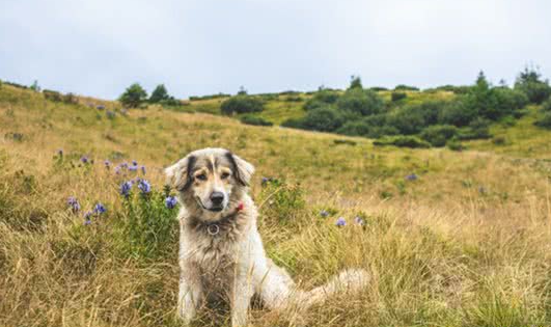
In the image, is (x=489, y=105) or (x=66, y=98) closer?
(x=66, y=98)

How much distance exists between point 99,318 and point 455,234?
18.1 ft

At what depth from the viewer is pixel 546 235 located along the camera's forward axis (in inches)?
271

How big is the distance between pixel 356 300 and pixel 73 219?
2879mm

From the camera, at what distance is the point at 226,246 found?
3.77 metres

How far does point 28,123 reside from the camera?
19568 millimetres

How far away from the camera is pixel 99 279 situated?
3.47 meters

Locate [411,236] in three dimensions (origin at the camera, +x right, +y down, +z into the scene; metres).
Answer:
(1.81, 0.97, 6.00)

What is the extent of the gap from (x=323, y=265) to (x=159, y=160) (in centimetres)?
1636

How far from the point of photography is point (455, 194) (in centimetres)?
1831

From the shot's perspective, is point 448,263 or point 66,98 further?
point 66,98

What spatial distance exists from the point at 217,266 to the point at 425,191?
54.6 feet

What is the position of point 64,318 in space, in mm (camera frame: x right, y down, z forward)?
(-1315, 965, 2803)

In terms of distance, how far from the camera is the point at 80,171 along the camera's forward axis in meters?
6.95

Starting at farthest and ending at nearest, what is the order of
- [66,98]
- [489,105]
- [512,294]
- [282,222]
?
[489,105] → [66,98] → [282,222] → [512,294]

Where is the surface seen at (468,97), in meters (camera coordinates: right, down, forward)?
(26.18, -9.00, 61.50)

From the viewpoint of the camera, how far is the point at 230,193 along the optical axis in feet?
13.1

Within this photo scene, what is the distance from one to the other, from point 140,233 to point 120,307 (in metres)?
1.45

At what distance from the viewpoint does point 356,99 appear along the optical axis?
247 feet

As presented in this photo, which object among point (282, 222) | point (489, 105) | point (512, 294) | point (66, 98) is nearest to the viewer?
point (512, 294)

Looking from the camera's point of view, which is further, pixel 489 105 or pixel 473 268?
pixel 489 105

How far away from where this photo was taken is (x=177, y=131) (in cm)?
2868

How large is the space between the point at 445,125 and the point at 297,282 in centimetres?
5502
